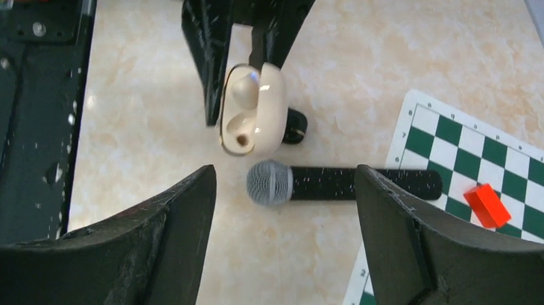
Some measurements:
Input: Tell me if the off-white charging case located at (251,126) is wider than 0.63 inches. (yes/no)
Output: yes
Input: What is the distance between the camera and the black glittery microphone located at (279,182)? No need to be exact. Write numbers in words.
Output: thirteen inches
